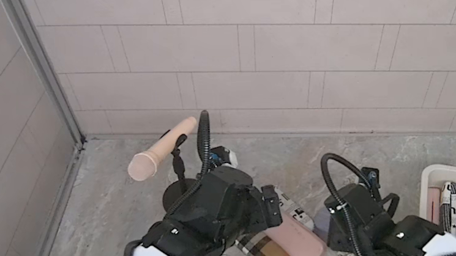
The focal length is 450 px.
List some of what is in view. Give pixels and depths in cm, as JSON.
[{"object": "brown plaid glasses case", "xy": [259, 245], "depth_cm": 96.4}, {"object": "black microphone stand", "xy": [179, 165], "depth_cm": 98.6}, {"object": "beige microphone head", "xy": [143, 165], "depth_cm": 82.4}]
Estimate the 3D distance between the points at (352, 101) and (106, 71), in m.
0.624
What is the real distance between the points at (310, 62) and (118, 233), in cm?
60.3
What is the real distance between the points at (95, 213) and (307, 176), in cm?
51.9
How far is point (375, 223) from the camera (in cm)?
62.5
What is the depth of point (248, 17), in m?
1.002
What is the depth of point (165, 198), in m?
1.077
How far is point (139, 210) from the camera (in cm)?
107.1
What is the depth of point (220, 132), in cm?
125.5
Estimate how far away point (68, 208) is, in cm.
107.0
